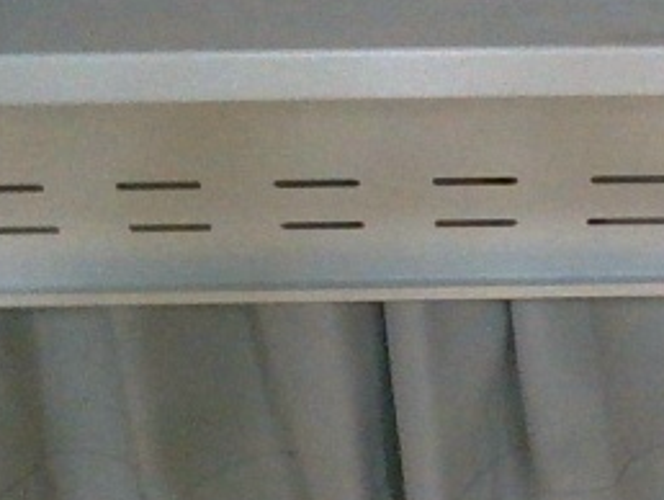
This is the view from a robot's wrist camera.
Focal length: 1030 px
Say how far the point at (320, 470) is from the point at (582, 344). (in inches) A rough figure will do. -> They're about 8 in apart.
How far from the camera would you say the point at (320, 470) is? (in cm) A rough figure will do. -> The camera is 73 cm from the point at (320, 470).
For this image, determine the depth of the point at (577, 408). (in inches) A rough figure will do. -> Roughly 27 in from the viewpoint.
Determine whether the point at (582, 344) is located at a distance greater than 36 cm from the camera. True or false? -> True
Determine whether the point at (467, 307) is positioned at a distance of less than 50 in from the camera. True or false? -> True
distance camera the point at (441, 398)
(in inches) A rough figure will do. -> 27 in from the camera.
